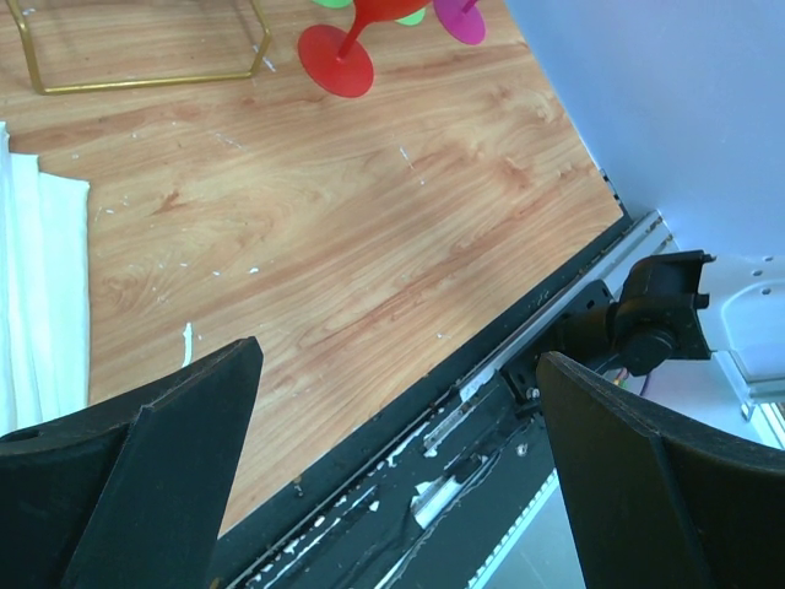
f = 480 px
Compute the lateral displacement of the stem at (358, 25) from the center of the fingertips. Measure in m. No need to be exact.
Left 0.04 metres
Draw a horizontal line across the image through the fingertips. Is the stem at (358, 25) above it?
Yes
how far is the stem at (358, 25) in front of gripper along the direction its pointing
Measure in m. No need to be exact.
0.34 metres
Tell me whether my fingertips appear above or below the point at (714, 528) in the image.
Above
